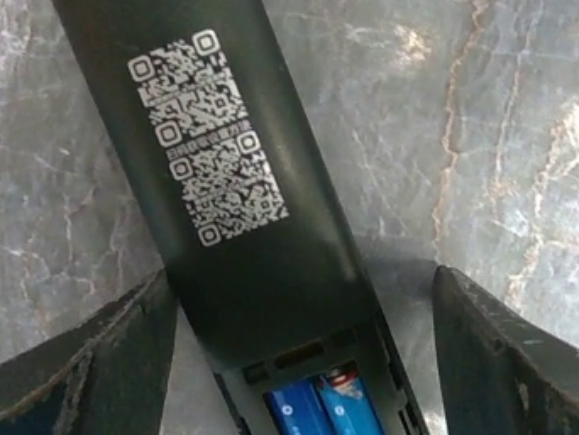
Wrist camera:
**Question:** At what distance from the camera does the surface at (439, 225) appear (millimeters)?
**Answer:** The depth is 150 millimetres.

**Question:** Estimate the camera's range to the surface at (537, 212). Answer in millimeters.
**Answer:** I'd estimate 148 millimetres.

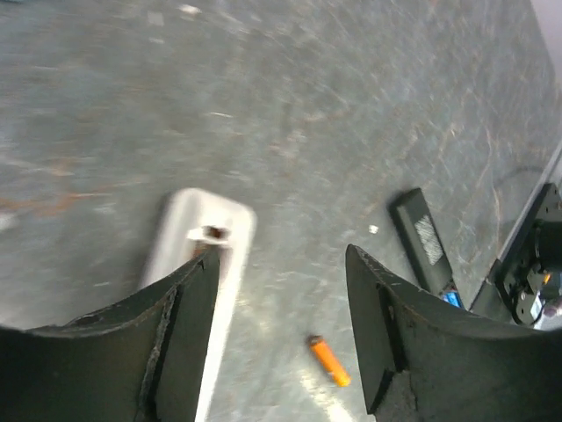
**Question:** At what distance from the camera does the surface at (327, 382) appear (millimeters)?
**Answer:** The depth is 247 millimetres.

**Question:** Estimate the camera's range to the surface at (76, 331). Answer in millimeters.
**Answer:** I'd estimate 63 millimetres.

